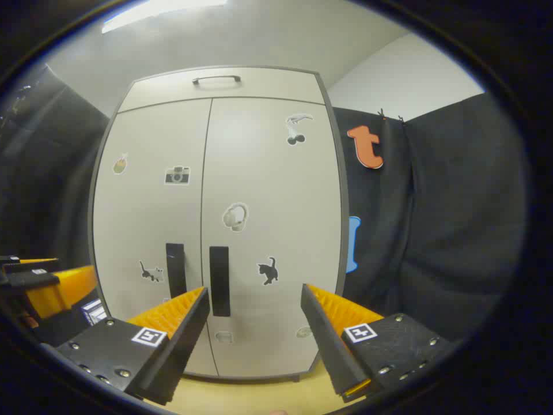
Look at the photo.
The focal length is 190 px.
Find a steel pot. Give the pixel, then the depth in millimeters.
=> I'd need a view that shows the steel pot, and this one doesn't.
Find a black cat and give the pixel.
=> x=268, y=270
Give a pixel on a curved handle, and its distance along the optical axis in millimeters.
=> x=237, y=78, 343 mm
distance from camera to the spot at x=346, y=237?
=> Somewhere near 312 mm.
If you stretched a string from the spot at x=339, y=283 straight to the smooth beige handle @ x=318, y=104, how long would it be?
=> I don't see the smooth beige handle anywhere in the frame.
